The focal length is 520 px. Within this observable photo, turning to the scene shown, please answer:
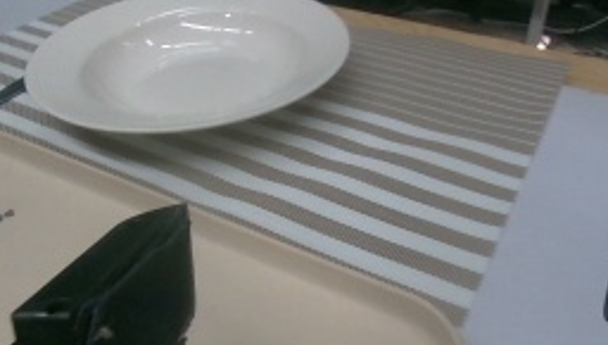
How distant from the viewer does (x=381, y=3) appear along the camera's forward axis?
1.934 meters

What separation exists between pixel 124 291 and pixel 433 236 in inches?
8.28

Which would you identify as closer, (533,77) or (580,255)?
(580,255)

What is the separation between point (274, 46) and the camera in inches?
15.83

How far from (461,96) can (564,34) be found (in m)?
1.660

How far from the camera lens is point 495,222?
26.3cm

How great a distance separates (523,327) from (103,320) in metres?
0.198

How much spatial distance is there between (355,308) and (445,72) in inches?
9.05

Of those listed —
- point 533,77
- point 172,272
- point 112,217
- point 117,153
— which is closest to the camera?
point 172,272

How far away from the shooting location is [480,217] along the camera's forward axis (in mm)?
266

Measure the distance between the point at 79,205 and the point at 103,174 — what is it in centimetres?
2.1

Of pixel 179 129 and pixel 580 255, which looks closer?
pixel 580 255

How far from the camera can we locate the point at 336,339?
21.4 centimetres

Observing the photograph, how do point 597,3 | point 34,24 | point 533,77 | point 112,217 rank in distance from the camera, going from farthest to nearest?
point 597,3 → point 34,24 → point 533,77 → point 112,217

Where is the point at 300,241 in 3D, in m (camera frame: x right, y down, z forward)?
(-0.001, 0.035, 0.263)

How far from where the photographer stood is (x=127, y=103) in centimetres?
36.0

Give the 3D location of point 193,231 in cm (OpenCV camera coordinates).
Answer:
(-5.6, 3.1, 26.8)

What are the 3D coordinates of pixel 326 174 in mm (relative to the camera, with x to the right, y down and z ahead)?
(14, 2, 302)

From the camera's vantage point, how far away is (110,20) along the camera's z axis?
0.416 meters

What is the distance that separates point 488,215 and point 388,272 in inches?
2.67

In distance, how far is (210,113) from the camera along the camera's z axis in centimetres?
31.8

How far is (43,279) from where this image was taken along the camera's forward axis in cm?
25.3

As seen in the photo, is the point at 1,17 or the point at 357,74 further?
the point at 1,17
